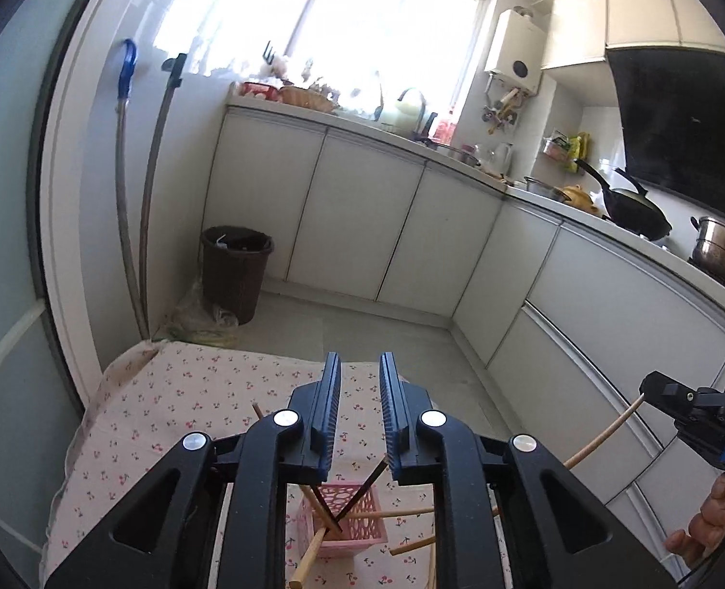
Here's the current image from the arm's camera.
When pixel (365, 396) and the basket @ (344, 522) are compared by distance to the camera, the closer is the basket @ (344, 522).
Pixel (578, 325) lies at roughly 70.7 centimetres from the camera.
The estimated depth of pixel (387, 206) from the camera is 112.6 centimetres.
